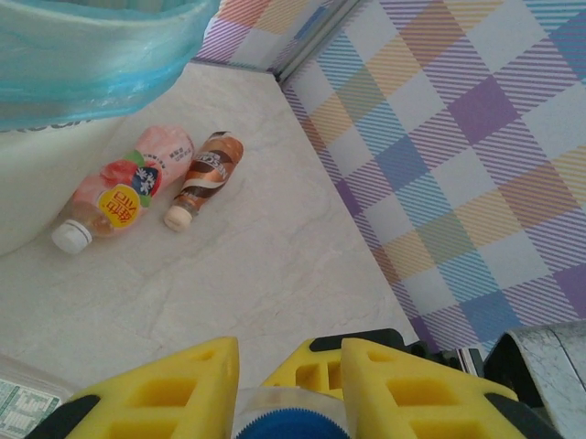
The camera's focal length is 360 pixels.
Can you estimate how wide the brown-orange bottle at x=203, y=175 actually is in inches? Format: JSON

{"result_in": 1.8}

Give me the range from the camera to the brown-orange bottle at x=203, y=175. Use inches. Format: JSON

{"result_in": 18.8}

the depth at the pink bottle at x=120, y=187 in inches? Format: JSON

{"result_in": 14.5}

